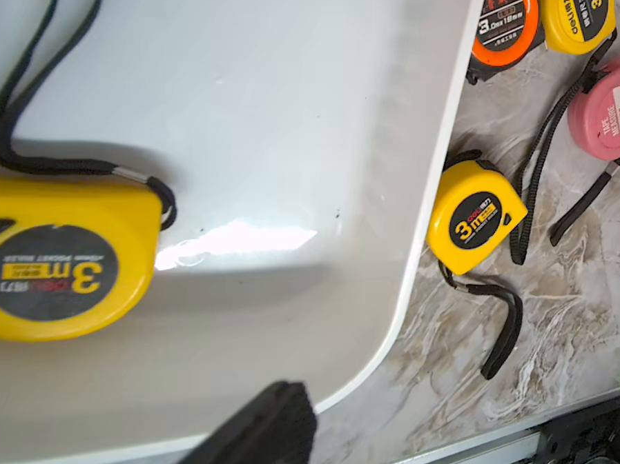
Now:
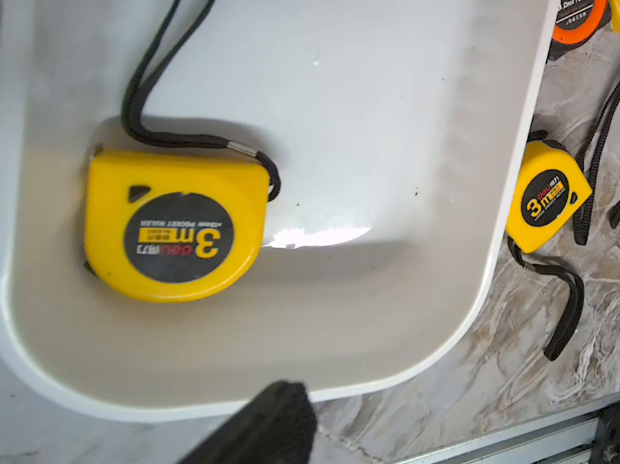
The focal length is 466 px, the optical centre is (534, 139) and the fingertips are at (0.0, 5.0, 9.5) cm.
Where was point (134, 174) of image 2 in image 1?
out of view
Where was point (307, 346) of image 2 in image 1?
[214, 379]
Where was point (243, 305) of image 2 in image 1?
[135, 338]
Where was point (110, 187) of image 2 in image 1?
out of view
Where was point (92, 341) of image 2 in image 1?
out of view
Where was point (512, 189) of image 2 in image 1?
[430, 210]
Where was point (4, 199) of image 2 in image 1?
out of view
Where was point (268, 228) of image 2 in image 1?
[163, 257]
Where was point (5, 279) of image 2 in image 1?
out of view
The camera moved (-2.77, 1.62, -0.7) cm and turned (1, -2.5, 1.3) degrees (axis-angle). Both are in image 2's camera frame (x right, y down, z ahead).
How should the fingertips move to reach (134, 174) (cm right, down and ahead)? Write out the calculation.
Same point in image 1: out of view, so can't triangulate
Estimated depth ~ 17.3 cm
Right of the camera = (x - centre x) * depth / focal length = (134 - 534) * 17.3 / 466 = -14.8 cm
Down from the camera = (y - centre y) * depth / focal length = (174 - 139) * 17.3 / 466 = 1.3 cm
Offset = (right, down, depth) - fingertips = (-14.8, 1.3, 17.3) - (0.0, 5.0, 9.5) = (-14.8, -3.7, 7.8) cm
Between the fingers? no
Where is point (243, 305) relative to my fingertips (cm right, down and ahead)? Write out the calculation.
Same point in image 1: (135, 338)
Lens distortion: small
Corrected for the turn = (135, 338) rotated by (-1, 2.5, -1.3) degrees = (171, 349)
Parallax in x = 171 - 243 = -72 px
Pixels from centre = 171 - 534 = -363 px
Depth = (focal length * move right - pixels from centre * move ahead) / parallax = (466 * (-2.77) - (-363) * (-0.7)) / (-72) = (-1290.82 - 254.1) / (-72) = -1544.92 / (-72) = 21.5 cm
Right of the camera ~ -13.5 cm
Down from the camera ~ 7.1 cm
Offset = (right, down, depth) - fingertips = (-13.5, 7.1, 21.5) - (0.0, 5.0, 9.5) = (-13.5, 2.1, 12.0) cm
Between the fingers? no
